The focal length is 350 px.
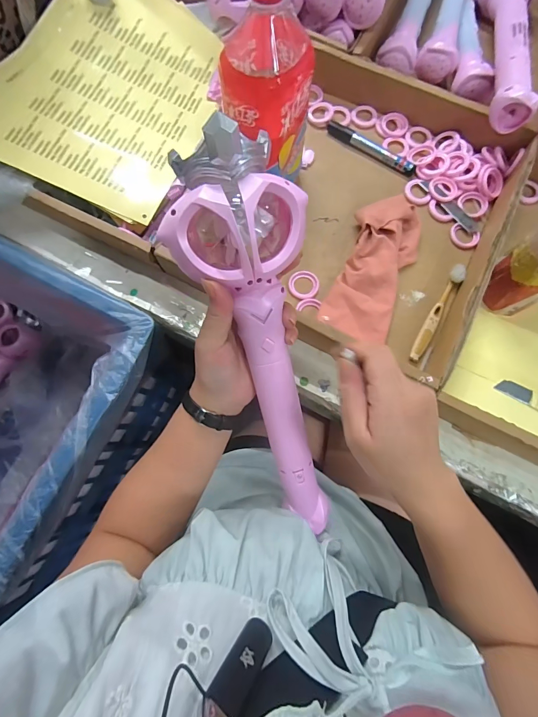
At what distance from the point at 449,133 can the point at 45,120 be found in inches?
20.40

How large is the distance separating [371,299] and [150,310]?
0.270 m

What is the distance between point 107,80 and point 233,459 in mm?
518

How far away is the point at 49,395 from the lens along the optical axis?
784mm

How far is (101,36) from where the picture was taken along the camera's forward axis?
454 millimetres

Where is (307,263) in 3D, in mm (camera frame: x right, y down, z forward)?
(50, -121, 449)

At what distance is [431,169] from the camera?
0.486 m

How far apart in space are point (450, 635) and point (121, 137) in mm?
601

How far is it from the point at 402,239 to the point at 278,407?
0.285 meters

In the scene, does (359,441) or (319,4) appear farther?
(319,4)

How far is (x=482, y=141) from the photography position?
0.475 metres

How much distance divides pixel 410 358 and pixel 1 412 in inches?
33.55

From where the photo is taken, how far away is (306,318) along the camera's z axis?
0.417 metres

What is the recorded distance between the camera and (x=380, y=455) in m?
0.244

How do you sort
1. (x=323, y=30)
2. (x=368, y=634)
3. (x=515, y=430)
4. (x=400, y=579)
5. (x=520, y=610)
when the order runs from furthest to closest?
(x=323, y=30), (x=400, y=579), (x=515, y=430), (x=520, y=610), (x=368, y=634)

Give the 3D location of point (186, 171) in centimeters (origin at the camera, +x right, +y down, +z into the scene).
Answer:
(-5.7, -12.8, 24.2)

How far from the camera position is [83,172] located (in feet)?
1.371

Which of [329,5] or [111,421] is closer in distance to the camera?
[111,421]

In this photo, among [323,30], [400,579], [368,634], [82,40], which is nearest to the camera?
[368,634]

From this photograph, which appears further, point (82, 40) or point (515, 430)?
point (82, 40)

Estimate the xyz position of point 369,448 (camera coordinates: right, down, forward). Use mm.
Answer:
(70, 63, 245)

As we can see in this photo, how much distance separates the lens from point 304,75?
1.115 feet

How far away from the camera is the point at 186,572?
9.58 inches
